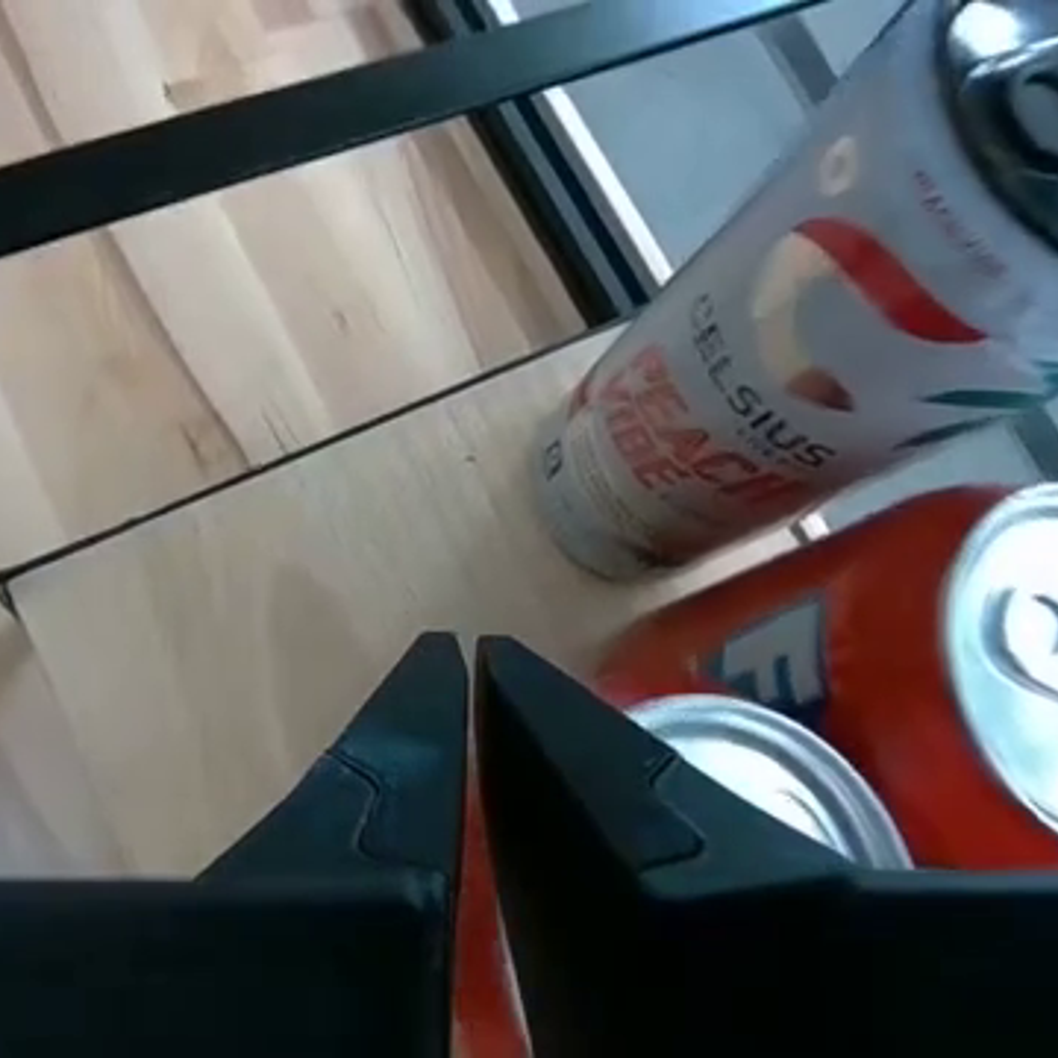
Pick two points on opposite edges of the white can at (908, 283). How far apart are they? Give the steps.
Real span: about 5.2 cm
Edges: (823, 105), (976, 426)
Span in the image = sqrt((976 - 823)^2 + (426 - 105)^2) = 356 px
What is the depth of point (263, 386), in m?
0.301
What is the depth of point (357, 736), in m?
0.079
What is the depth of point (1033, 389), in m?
0.131
